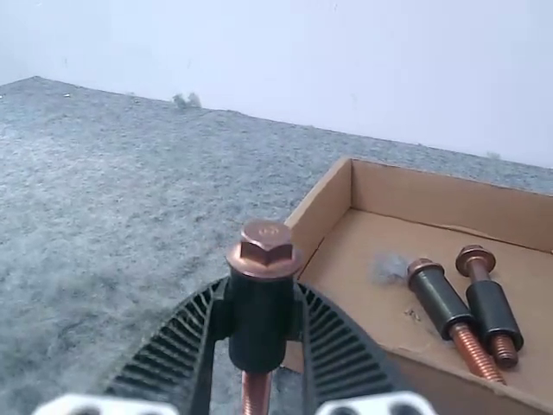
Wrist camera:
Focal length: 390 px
**Question:** Report the depth value at pixel (353,62).
**Answer:** about 39.3 cm

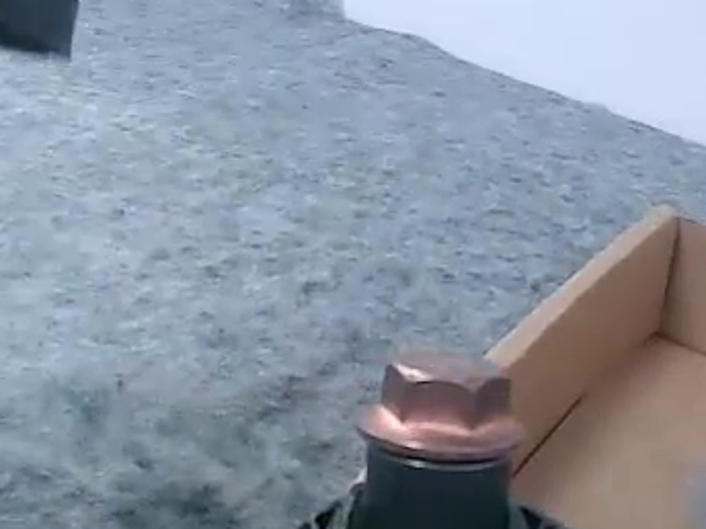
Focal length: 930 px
**Question:** Report the depth value at pixel (195,245).
**Answer:** about 29.9 cm

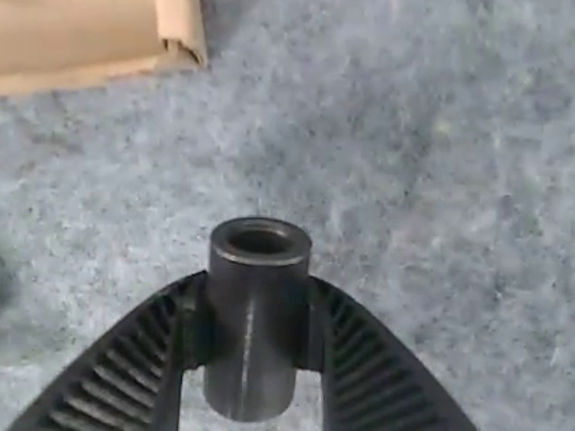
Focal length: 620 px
**Question:** Report the depth value at pixel (487,57).
**Answer:** about 14.8 cm

